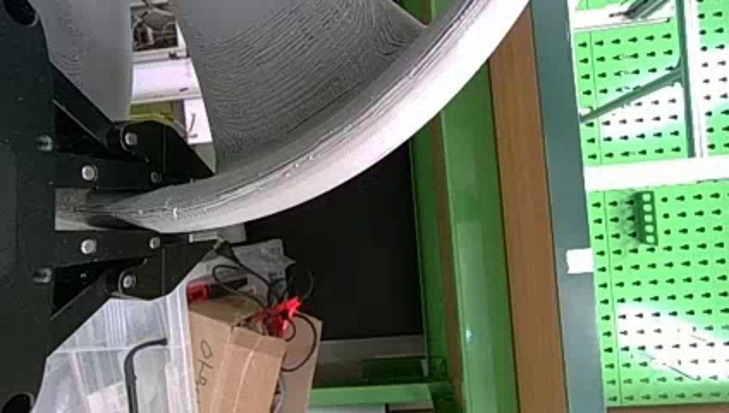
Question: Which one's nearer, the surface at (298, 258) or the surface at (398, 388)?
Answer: surface at (398, 388)

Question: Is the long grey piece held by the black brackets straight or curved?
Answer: The long grey piece is curved.

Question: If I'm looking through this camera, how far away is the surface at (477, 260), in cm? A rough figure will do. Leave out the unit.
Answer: 42

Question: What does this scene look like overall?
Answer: It looks like a workshop seen from a camera mounted on a gripper, with black brackets and a large curved grey piece in the foreground. Behind them are a cardboard box, a clear plastic container and some cables. A panel full of small holes fills much of the right side.

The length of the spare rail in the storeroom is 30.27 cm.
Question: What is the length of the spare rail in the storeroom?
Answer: The spare rail in the storeroom is 30.27 cm long.

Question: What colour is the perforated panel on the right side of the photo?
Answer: The perforated panel is bright green.

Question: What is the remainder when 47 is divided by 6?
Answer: The remainder is 5.

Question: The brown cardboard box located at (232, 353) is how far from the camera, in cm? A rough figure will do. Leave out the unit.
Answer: 64

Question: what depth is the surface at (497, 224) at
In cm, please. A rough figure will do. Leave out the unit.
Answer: 42

